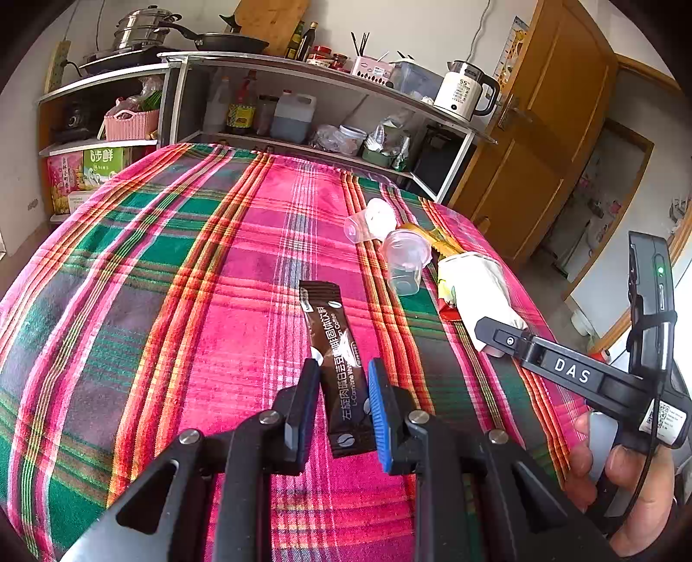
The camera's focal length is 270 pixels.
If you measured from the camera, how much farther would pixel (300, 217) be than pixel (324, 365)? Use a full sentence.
The distance from the camera to pixel (300, 217) minus the distance to pixel (324, 365) comes out to 14.7 centimeters.
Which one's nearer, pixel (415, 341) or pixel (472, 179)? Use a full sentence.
Pixel (415, 341) and pixel (472, 179) differ in depth, and the closer of them is pixel (415, 341).
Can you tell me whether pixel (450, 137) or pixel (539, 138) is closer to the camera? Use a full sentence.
Between pixel (539, 138) and pixel (450, 137), the nearer to the camera turns out to be pixel (539, 138).
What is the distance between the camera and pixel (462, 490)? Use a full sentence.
In this image, the depth of pixel (462, 490) is roughly 4.6 centimeters.
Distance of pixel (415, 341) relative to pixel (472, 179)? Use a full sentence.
The vector from pixel (472, 179) to pixel (415, 341) has a length of 107.7 centimeters.
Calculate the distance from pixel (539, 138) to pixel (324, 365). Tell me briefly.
The distance separating pixel (539, 138) and pixel (324, 365) is roughly 138.9 centimeters.
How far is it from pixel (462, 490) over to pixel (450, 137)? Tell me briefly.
The straight-line distance between pixel (462, 490) and pixel (450, 137) is 144.1 centimeters.
